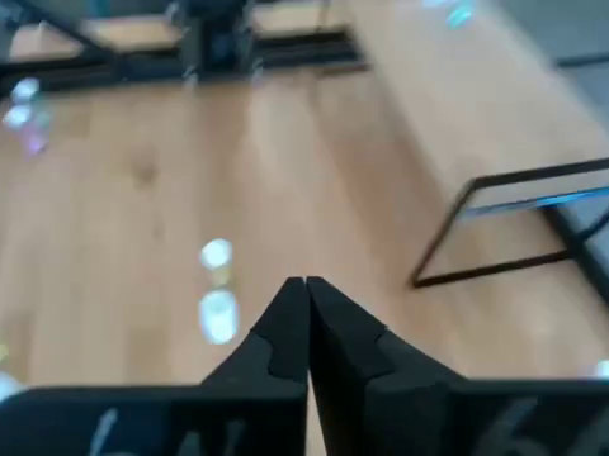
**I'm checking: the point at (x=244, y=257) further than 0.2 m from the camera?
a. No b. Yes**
b.

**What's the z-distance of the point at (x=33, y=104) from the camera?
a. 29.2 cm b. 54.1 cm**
b.

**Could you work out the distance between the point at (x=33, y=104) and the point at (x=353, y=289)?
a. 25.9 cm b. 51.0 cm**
b.

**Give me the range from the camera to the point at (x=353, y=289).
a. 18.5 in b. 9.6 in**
a.

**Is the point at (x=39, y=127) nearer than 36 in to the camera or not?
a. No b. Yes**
b.

